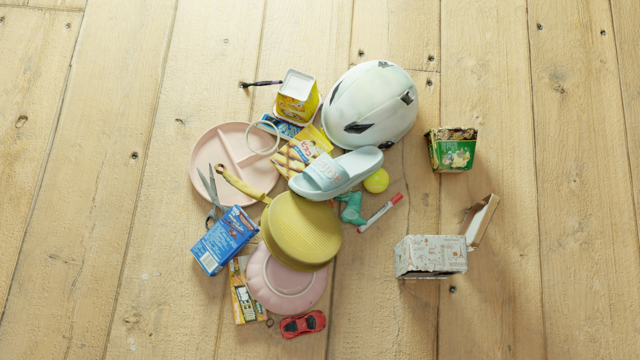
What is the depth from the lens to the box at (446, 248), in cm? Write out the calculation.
Edge pixels: (394, 254), (499, 201)
Actual size across the line of sight ≈ 26.5 cm
Size in pixels = √((499 - 394)² + (254 - 201)²) = 118 px
Focal length ≈ 460 px
Depth = focal length · actual size / size in pixels = 460 · 26.5 / 118 = 103.3 cm
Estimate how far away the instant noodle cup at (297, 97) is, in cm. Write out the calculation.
Edge pixels: (308, 74), (289, 122)
Actual size across the line of sight ≈ 13.1 cm
Size in pixels = √((308 - 289)² + (122 - 74)²) = 52 px
Depth = focal length · actual size / size in pixels = 460 · 13.1 / 52 = 115.9 cm
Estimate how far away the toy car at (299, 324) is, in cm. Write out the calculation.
Edge pixels: (280, 330), (325, 318)
Actual size across the line of sight ≈ 10.7 cm
Size in pixels = √((325 - 280)² + (330 - 318)²) = 47 px
Depth = focal length · actual size / size in pixels = 460 · 10.7 / 47 = 104.7 cm
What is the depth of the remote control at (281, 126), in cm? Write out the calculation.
Edge pixels: (260, 118), (297, 133)
Actual size across the line of sight ≈ 10.3 cm
Size in pixels = √((297 - 260)² + (133 - 118)²) = 40 px
Depth = focal length · actual size / size in pixels = 460 · 10.3 / 40 = 118.5 cm
